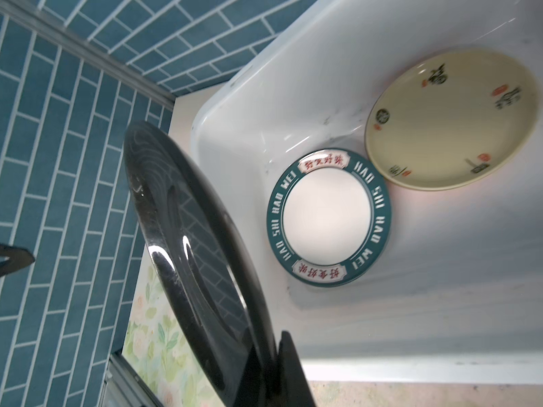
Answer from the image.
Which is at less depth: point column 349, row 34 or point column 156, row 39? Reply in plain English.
Comparing point column 349, row 34 and point column 156, row 39, the smaller distance from the camera belongs to point column 349, row 34.

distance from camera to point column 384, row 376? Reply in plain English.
Point column 384, row 376 has a depth from the camera of 5.8 inches.

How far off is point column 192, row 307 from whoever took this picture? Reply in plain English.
From the viewpoint of this photo, point column 192, row 307 is 5.9 inches away.

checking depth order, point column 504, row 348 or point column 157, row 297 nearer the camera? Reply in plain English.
When point column 504, row 348 and point column 157, row 297 are compared by distance to the camera, the closer is point column 504, row 348.

